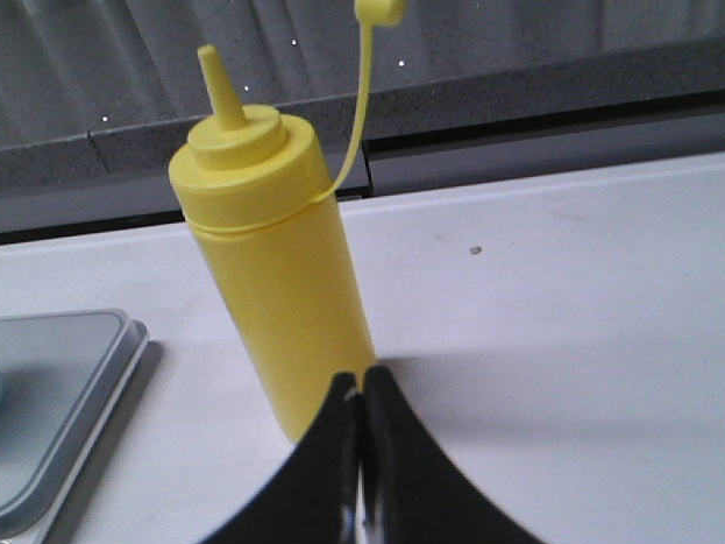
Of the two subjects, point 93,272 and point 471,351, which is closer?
point 471,351

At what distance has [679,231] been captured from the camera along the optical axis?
390 mm

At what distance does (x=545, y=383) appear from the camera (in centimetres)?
31.5

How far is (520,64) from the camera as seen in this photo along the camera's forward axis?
1.385 feet

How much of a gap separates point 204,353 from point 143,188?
0.204 meters

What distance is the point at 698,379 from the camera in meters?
0.297

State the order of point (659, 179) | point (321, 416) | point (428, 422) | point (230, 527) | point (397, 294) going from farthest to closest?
point (659, 179), point (397, 294), point (428, 422), point (321, 416), point (230, 527)

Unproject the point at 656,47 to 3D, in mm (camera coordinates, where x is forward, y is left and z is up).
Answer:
(400, -205, 157)

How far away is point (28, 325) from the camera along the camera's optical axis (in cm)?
39.1

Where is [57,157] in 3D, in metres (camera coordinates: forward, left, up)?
(0.497, 0.263, 0.099)

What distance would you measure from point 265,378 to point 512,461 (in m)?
0.128

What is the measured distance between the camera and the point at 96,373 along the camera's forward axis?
13.47 inches

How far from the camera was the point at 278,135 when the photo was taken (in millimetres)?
225

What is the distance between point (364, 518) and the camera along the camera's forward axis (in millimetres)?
95

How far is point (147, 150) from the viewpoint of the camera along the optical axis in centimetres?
48.7

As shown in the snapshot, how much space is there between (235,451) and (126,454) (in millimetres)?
67

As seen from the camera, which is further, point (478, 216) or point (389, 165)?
point (389, 165)

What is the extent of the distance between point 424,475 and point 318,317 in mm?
189

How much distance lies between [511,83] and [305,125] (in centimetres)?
24.1

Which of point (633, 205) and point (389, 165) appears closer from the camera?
point (633, 205)

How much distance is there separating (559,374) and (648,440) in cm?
5.5

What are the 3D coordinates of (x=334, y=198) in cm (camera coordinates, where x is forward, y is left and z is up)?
(25.0, 1.2, 3.2)

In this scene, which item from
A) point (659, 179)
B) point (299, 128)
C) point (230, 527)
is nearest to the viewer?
point (230, 527)
